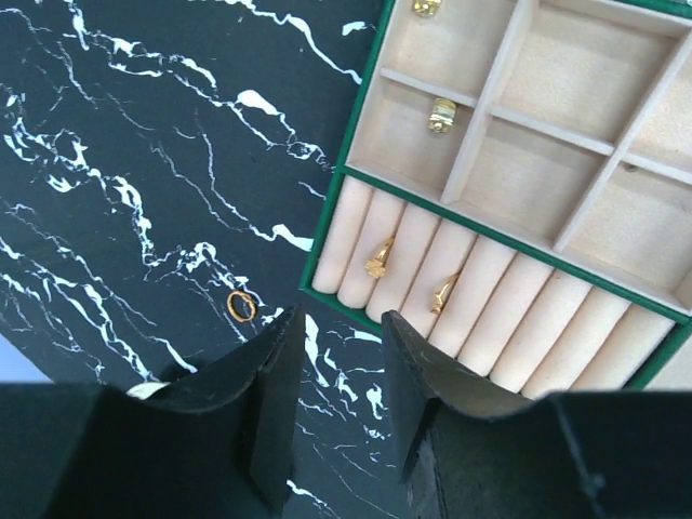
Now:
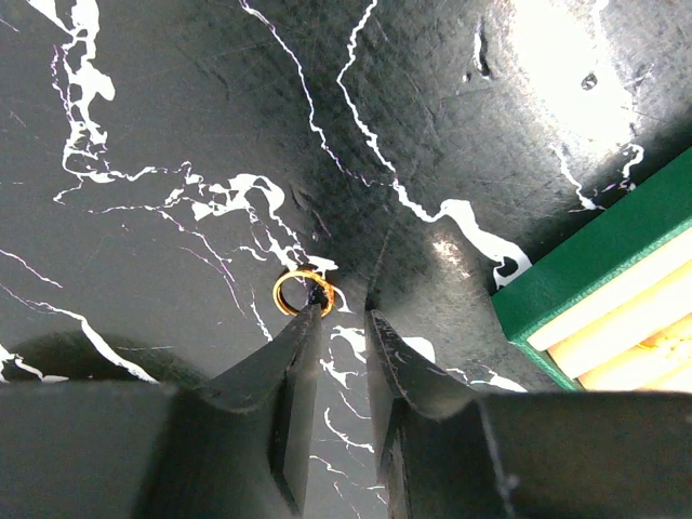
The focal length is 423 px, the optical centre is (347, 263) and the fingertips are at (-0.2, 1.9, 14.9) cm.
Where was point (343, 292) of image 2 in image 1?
[257, 294]
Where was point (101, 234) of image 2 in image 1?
[162, 291]
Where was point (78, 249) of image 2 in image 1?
[157, 302]
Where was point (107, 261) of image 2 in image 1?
[167, 305]
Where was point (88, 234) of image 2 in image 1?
[158, 293]
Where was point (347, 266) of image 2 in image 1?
[251, 277]
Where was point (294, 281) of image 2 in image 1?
[236, 298]
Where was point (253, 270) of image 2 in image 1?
[217, 293]
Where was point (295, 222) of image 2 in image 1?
[223, 260]
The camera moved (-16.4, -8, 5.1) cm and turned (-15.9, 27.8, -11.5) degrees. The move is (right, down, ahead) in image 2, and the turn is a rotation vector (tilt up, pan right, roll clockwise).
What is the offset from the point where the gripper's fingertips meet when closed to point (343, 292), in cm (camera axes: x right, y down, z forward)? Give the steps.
Match in image 1: (257, 294)
Lens distortion: small
With the camera's turn undone = (257, 294) rotated by (15.9, -27.8, 11.5) degrees = (-5, 115)
Parallax in x = -5 − 343 = -348 px
Pixels from centre = -5 − 347 = -352 px
Depth = (focal length × move right − pixels from centre × move ahead) / parallax = (423 × (-16.4) − (-352) × 5.1) / (-348) = (-6937.2 − (-1795.2)) / (-348) = -5142 / (-348) = 14.8 cm
Right of the camera = (x − centre x) × depth / focal length = (343 − 347) × 14.8 / 423 = -0.1 cm
Down from the camera = (y − centre y) × depth / focal length = (292 − 263) × 14.8 / 423 = 1.0 cm
From the fingertips = (right, down, depth) − fingertips = (-0.1, 1.0, 14.8) − (-0.2, 1.9, 14.9) = (0.1, -0.9, -0.1) cm
Would the fingertips close on that exact spot? maybe
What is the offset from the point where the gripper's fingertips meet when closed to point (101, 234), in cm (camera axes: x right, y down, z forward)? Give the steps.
Match in image 1: (162, 291)
Lens distortion: small
With the camera's turn undone = (162, 291) rotated by (15.9, -27.8, 11.5) degrees = (-190, 68)
Parallax in x = -190 − 101 = -291 px
Pixels from centre = -190 − 347 = -537 px
Depth = (focal length × move right − pixels from centre × move ahead) / parallax = (423 × (-16.4) − (-537) × 5.1) / (-291) = (-6937.2 − (-2738.7)) / (-291) = -4198.5 / (-291) = 14.4 cm
Right of the camera = (x − centre x) × depth / focal length = (101 − 347) × 14.4 / 423 = -8.4 cm
Down from the camera = (y − centre y) × depth / focal length = (234 − 263) × 14.4 / 423 = -1.0 cm
From the fingertips = (right, down, depth) − fingertips = (-8.4, -1.0, 14.4) − (-0.2, 1.9, 14.9) = (-8.2, -2.9, -0.5) cm
Would the fingertips close on that exact spot? no
